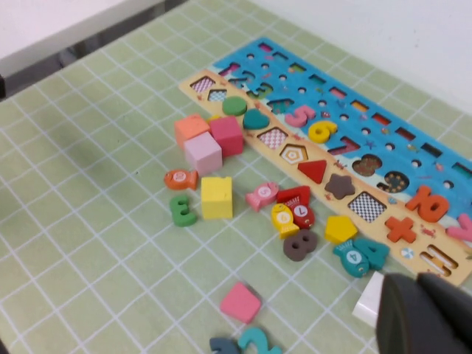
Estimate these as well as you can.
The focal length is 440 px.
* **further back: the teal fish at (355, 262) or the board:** The board.
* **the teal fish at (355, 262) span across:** 24 millimeters.
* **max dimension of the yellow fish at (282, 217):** 41 millimeters.
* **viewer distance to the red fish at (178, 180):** 541 millimeters.
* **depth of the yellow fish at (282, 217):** 495 millimeters.
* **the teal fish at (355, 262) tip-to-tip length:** 39 millimeters.
